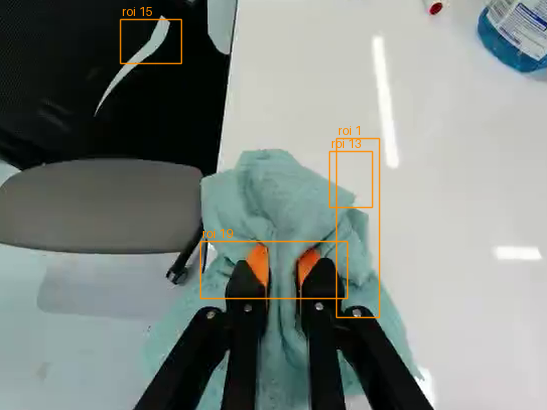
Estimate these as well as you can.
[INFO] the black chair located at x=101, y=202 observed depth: 24 cm
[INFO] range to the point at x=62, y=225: 23 cm
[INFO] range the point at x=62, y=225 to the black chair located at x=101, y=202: 4 cm
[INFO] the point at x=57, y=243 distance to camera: 23 cm
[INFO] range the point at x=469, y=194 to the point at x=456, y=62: 19 cm
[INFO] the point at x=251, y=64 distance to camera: 30 cm
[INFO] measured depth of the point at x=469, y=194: 23 cm
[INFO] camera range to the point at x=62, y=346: 90 cm
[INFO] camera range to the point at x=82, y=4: 39 cm
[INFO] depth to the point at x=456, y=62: 30 cm
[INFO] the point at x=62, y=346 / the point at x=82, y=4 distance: 110 cm
